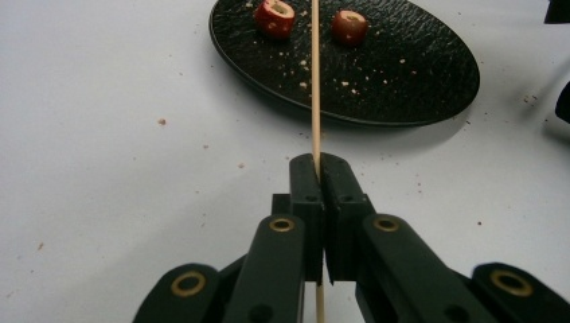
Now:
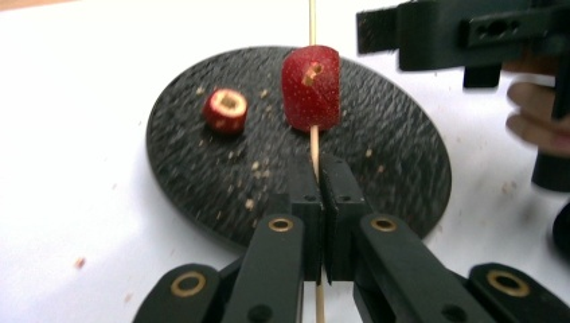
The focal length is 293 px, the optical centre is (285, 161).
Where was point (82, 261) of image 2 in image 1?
[163, 121]
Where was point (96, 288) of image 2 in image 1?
[178, 139]
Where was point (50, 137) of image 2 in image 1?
[120, 38]
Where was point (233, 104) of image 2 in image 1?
[282, 10]
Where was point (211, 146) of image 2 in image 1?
[264, 45]
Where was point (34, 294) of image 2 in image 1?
[129, 138]
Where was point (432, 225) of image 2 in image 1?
[463, 106]
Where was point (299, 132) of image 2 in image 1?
[339, 44]
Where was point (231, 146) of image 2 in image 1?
[281, 48]
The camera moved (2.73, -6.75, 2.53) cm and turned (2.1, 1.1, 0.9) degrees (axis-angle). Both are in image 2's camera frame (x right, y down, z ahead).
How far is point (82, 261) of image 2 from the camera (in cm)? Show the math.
In image 1: (163, 121)
Lens distortion: small
Corrected for the turn = (163, 121) rotated by (-2.1, -1.1, -0.9) degrees = (156, 134)
Parallax in y = 134 - 261 = -127 px
Pixels from centre = 134 - 161 = -27 px
Depth = (focal length * move down - pixels from centre * move ahead) / parallax = (293 * (-6.75) - (-27) * 2.53) / (-127) = (-1977.75 - (-68.31)) / (-127) = -1909.44 / (-127) = 15.0 cm
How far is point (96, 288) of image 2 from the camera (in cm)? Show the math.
In image 1: (178, 139)
Lens distortion: small
Corrected for the turn = (178, 139) rotated by (-2.1, -1.1, -0.9) degrees = (172, 151)
Parallax in y = 151 - 288 = -137 px
Pixels from centre = 151 - 161 = -10 px
Depth = (focal length * move down - pixels from centre * move ahead) / parallax = (293 * (-6.75) - (-10) * 2.53) / (-137) = (-1977.75 - (-25.3)) / (-137) = -1952.45 / (-137) = 14.3 cm
